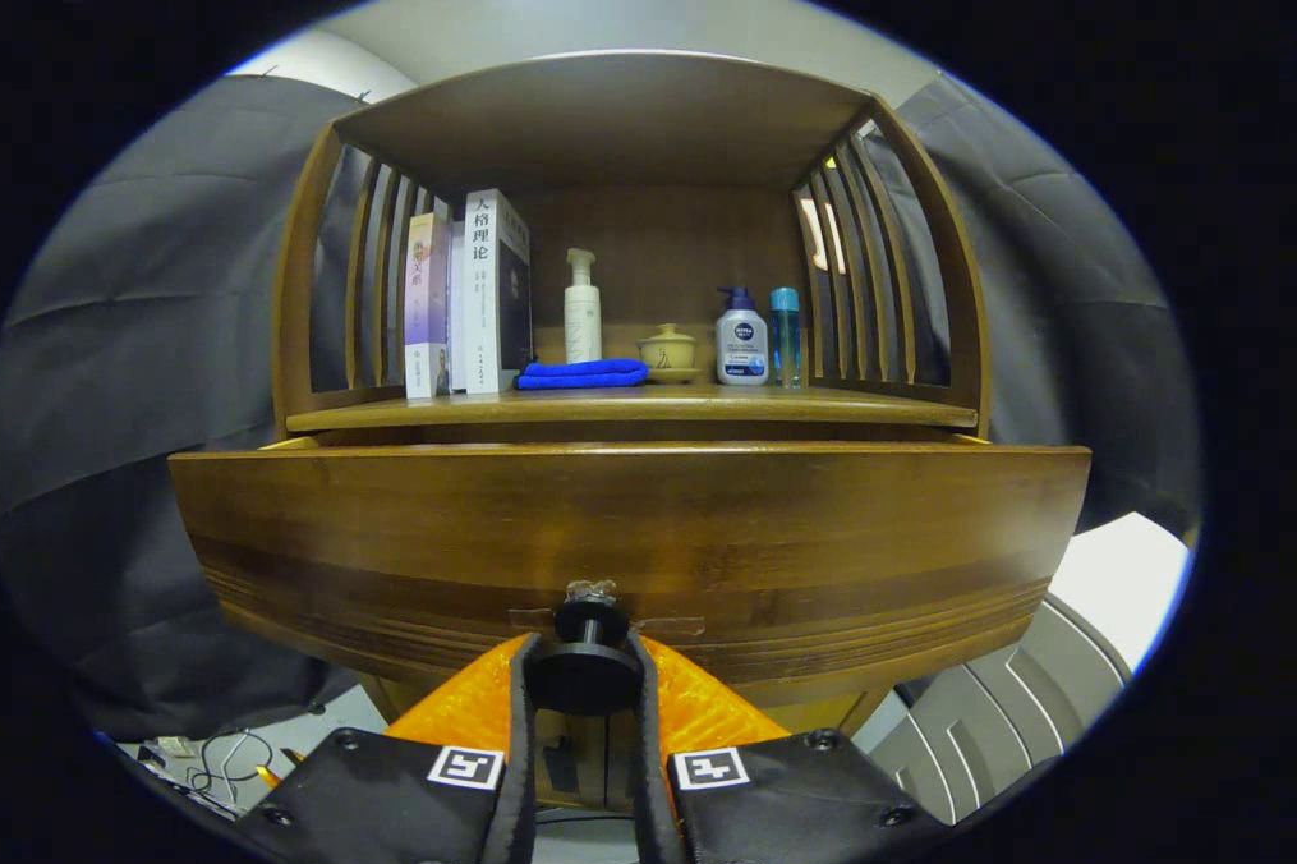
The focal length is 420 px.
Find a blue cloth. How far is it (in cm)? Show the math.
Pixel: (615, 372)
Opposite edges: (519, 376), (648, 372)
Span in the image = √((648 - 519)² + (376 - 372)²) = 129 px
Actual span ≈ 13.4 cm
Distance = focal length · actual span / span in the image = 420 · 13.4 / 129 = 43.6 cm
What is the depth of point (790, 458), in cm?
12.7
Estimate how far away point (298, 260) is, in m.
0.236
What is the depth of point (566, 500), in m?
0.139
